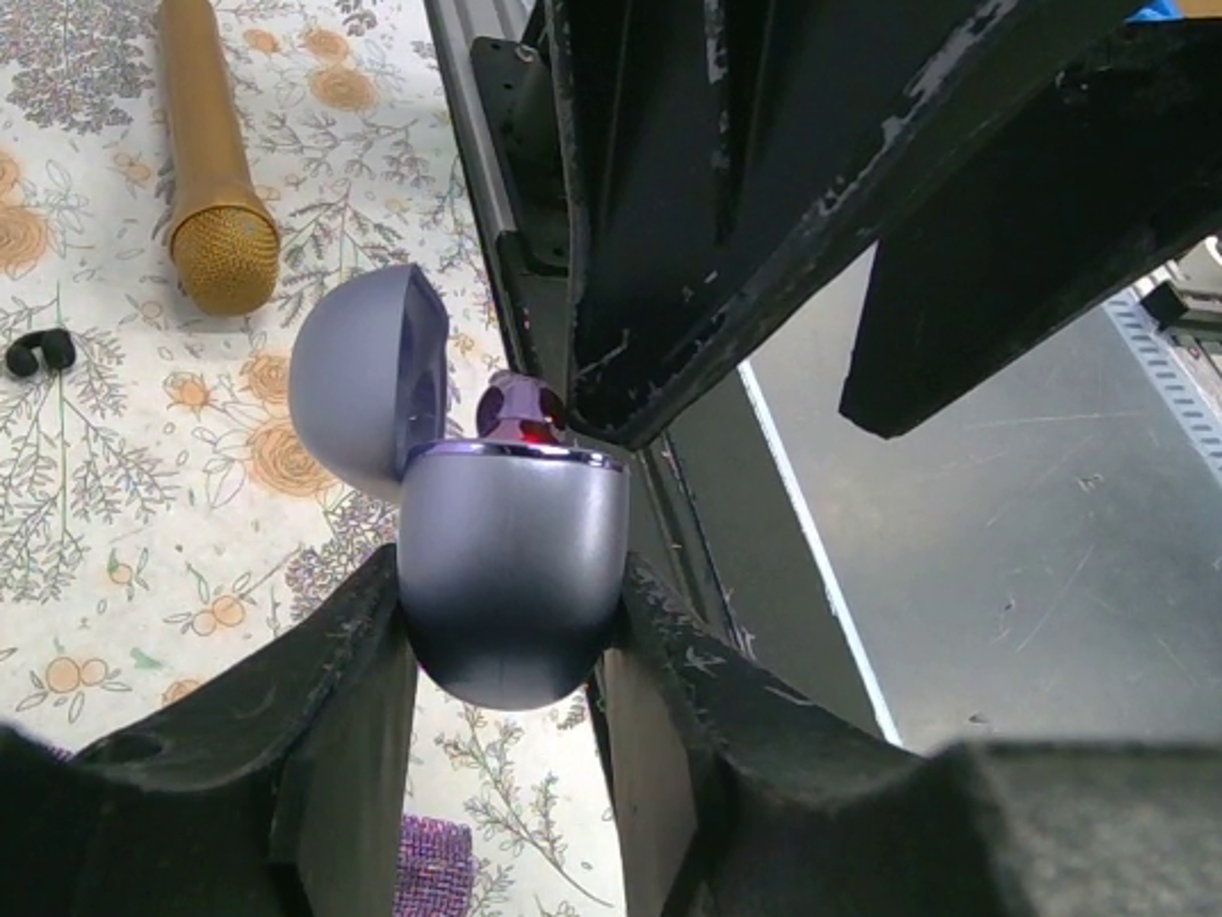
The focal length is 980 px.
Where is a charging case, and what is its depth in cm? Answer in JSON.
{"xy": [509, 505], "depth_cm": 10.5}
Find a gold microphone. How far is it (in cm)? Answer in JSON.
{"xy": [220, 220], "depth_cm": 42.2}
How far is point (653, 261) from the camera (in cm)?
12.4
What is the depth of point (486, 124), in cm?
58.4
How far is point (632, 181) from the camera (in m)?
0.125
